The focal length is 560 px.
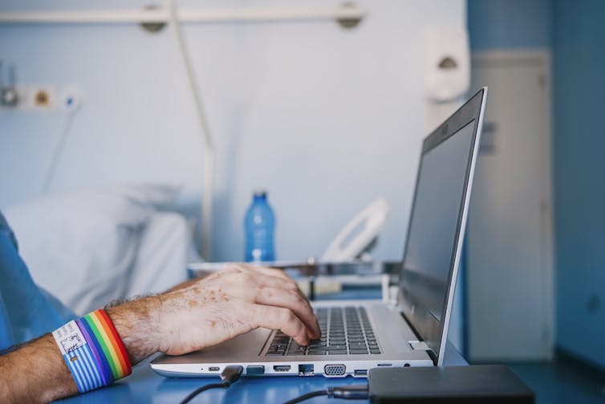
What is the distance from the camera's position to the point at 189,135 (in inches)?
90.5

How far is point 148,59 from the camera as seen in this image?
90.9 inches

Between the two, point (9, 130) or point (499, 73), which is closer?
point (9, 130)

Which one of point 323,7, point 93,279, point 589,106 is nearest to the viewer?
point 93,279

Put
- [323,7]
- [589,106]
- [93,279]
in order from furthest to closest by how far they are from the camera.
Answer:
[589,106] → [323,7] → [93,279]

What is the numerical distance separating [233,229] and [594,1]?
2.40 metres

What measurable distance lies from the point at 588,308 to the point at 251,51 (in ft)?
7.84

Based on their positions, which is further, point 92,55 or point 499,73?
point 499,73

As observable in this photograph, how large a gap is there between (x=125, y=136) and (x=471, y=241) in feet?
7.53

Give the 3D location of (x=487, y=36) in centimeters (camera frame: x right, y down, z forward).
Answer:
(119, -106, 356)

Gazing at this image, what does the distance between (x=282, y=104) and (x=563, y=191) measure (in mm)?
2107

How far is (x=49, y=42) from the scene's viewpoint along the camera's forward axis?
2316 mm

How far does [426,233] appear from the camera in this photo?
81cm

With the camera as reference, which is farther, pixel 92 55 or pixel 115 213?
pixel 92 55

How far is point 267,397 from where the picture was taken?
20.5 inches

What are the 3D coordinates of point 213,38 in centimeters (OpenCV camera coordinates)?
(-37, -68, 230)

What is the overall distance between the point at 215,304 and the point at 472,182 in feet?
1.00

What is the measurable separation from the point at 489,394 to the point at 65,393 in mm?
404

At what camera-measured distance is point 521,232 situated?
362cm

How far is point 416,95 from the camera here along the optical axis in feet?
7.44

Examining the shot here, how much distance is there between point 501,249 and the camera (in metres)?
3.62

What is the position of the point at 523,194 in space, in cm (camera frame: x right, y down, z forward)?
(144, -5, 362)

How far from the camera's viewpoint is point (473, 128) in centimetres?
59
